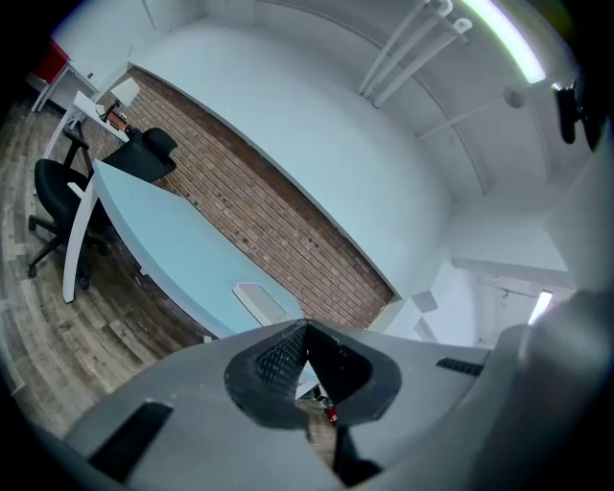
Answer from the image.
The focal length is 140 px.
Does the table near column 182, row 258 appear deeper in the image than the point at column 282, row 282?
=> No
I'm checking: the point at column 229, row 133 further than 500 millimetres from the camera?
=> Yes
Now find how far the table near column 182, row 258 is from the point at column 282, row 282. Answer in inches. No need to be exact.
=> Estimated: 34 inches.
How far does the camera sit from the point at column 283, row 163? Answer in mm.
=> The depth is 1021 millimetres.
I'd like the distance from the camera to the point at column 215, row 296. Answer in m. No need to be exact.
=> Close to 0.40 metres.
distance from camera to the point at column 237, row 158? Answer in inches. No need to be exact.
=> I'd say 42 inches.
